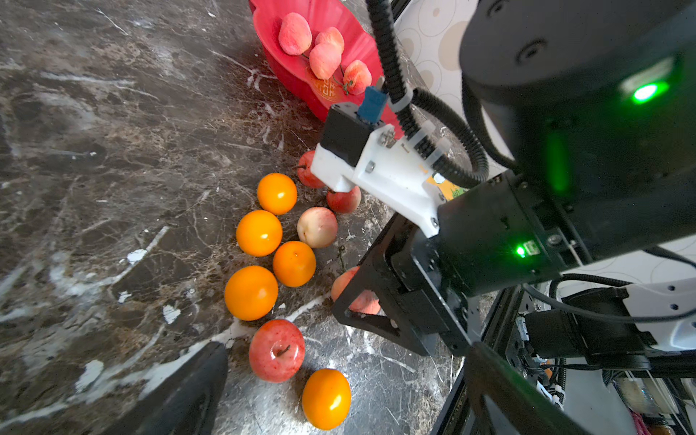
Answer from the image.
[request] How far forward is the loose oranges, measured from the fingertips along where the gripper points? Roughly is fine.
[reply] 9cm.
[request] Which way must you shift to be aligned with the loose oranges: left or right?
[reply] Left.
